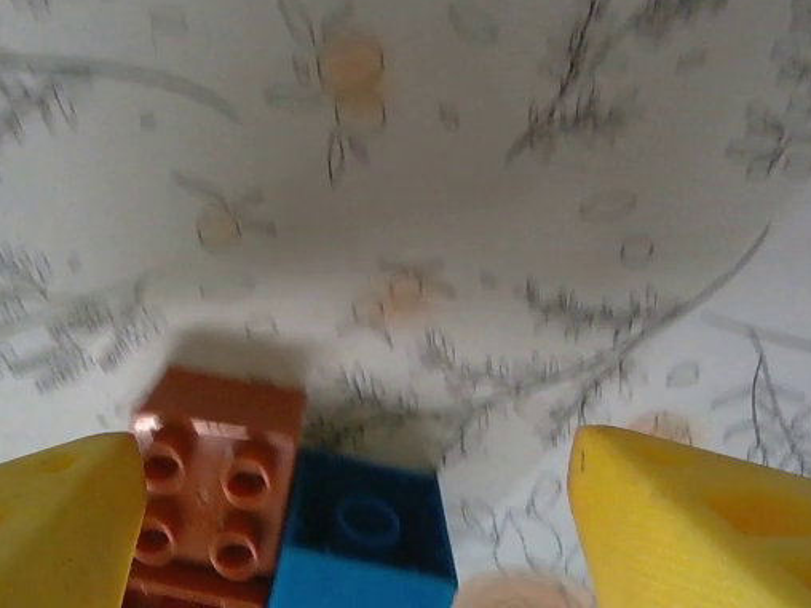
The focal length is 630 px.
Is a leftward move in the image the correct choice for getting from the blue lego at pixel x=361, y=529 to the orange-brown lego at pixel x=217, y=473?
Answer: yes
An arrow drawn on the photo from the blue lego at pixel x=361, y=529 to the orange-brown lego at pixel x=217, y=473 points which way horizontally, left or right?
Answer: left
